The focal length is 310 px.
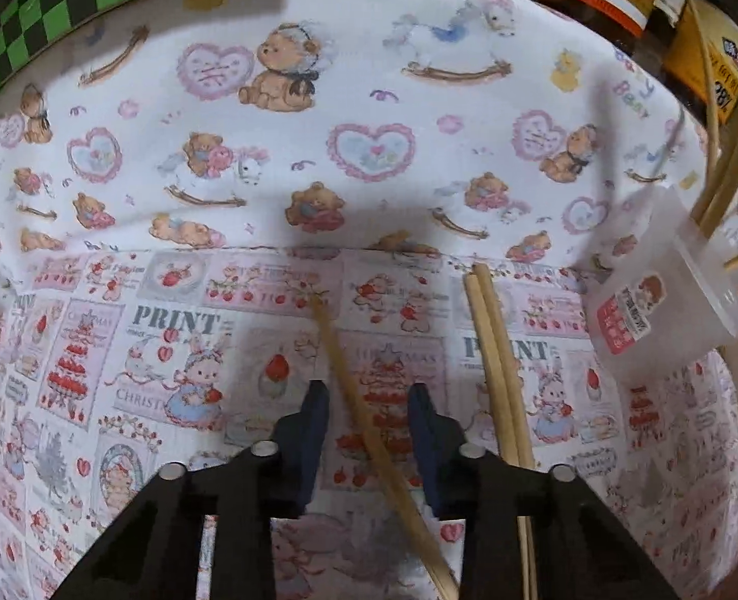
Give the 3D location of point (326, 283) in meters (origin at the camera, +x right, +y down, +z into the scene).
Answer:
(-0.022, -0.009, 0.160)

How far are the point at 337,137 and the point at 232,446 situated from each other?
13.4 cm

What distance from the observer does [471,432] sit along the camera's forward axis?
12.6 centimetres

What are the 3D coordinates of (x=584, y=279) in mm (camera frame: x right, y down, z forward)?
(156, -16, 188)

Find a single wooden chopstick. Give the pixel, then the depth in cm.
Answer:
(366, 429), 12.3 cm

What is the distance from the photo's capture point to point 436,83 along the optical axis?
0.093m

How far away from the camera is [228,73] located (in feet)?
0.270

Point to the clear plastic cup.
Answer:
[672,296]

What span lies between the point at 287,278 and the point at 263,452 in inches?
4.01

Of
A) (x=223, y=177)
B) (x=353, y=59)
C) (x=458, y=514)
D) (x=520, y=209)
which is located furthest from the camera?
(x=520, y=209)

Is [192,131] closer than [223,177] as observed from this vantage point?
Yes

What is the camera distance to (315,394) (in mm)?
102

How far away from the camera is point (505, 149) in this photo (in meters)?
0.118

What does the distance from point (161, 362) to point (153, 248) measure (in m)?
0.076

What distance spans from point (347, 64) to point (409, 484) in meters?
0.161

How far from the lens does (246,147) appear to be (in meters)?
0.113

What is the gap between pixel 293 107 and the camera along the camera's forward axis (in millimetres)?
100

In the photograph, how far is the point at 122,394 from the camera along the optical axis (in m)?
0.112
